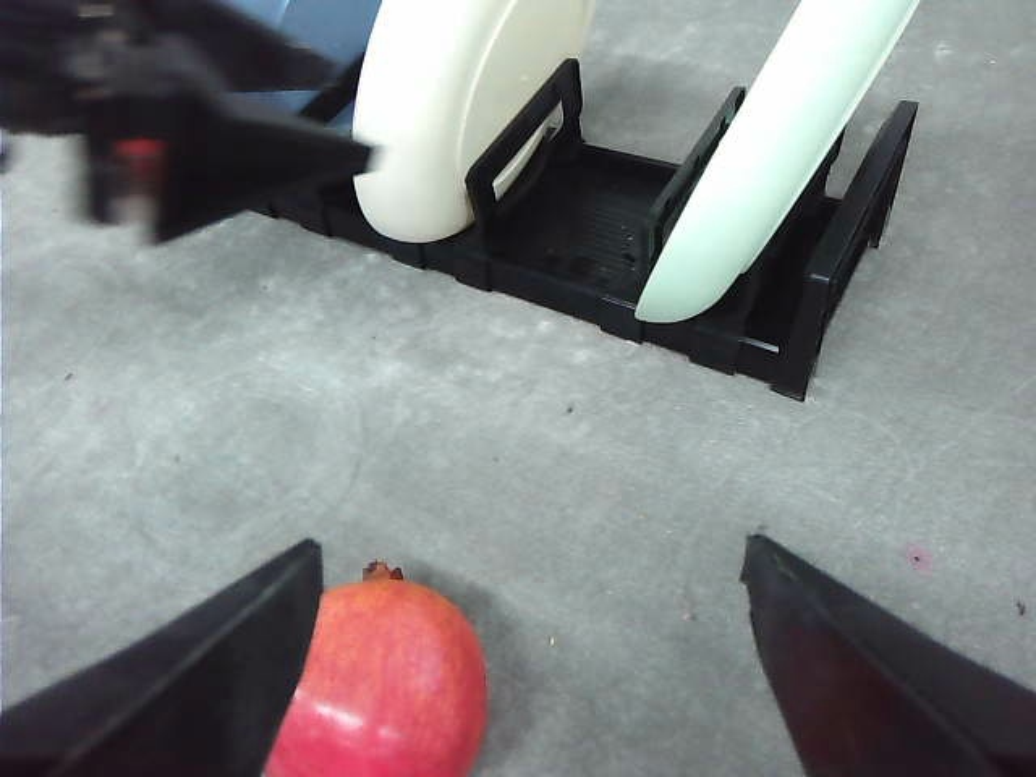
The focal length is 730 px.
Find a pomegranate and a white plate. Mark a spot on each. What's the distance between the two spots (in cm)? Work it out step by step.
Pomegranate: pixel (390, 695), depth ~ 22.6 cm
White plate: pixel (836, 44), depth ~ 21.7 cm
Offset across the image ~ 23.6 cm
Depth offset = 22.6 - 21.7 = 0.9 cm
Distance = sqrt(offset across the image**2 + depth offset**2) = sqrt(23.6**2 + 0.9**2) = 23.6 cm
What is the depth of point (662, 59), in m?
0.572
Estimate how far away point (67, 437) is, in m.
0.421
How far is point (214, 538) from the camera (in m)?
0.358
